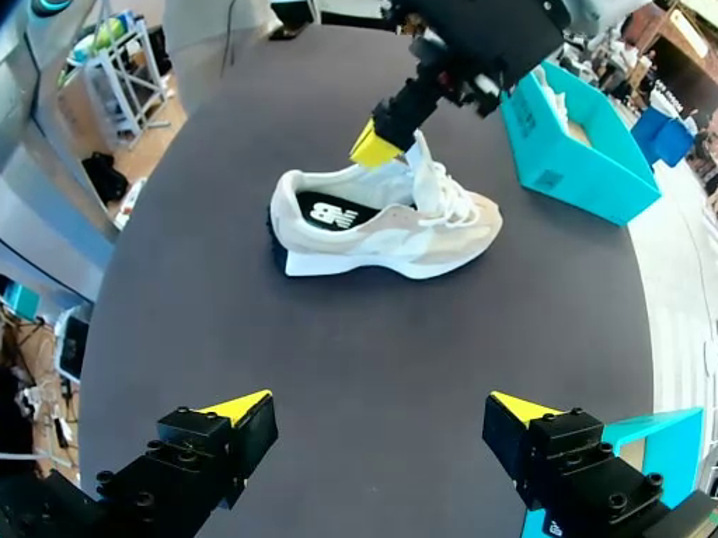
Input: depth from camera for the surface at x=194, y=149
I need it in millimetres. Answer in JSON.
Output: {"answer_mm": 430}
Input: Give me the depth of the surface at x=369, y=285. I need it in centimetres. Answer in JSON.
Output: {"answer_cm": 35.6}
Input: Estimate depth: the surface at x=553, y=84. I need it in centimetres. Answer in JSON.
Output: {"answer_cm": 52.6}
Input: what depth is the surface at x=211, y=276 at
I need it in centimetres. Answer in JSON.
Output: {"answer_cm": 34.4}
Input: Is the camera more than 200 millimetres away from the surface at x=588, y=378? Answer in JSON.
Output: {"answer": true}
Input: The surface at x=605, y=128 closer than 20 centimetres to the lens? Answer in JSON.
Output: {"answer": false}
